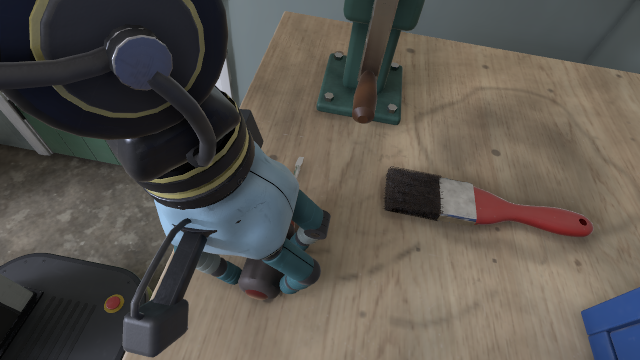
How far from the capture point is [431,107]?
47.4 cm

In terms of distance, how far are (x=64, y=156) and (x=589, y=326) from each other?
177.0 centimetres

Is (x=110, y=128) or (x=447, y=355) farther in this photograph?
(x=447, y=355)

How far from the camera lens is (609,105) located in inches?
20.27

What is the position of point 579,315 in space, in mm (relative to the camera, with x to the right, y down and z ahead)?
(239, 125, 316)

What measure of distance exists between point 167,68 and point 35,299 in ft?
3.593

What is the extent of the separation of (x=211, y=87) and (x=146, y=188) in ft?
0.208

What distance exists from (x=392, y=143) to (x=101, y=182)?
1.381 meters

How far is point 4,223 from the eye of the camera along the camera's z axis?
1.257 m

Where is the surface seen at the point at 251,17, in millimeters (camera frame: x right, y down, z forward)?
(-165, -392, 827)

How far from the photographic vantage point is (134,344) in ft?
0.492

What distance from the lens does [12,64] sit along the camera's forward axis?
3.08 inches

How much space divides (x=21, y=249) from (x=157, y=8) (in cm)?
152.7

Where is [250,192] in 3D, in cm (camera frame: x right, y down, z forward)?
(-3.6, 0.6, 17.8)

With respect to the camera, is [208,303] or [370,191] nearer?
[208,303]

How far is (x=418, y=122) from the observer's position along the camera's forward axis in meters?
0.453

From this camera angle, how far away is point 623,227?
381 mm

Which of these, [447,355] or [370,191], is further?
[370,191]

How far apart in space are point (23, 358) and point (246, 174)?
100.9 centimetres

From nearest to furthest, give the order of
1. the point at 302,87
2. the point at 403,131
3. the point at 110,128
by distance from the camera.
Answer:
the point at 110,128, the point at 403,131, the point at 302,87

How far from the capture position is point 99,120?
0.104m

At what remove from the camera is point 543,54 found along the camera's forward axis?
781 millimetres

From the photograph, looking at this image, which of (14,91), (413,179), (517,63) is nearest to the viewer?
(14,91)
